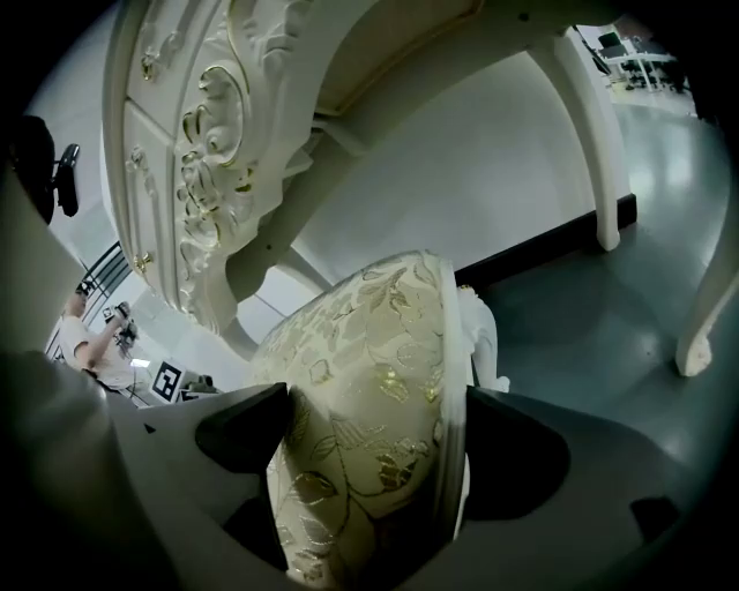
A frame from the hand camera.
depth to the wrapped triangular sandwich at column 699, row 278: not in view
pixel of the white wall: column 485, row 174
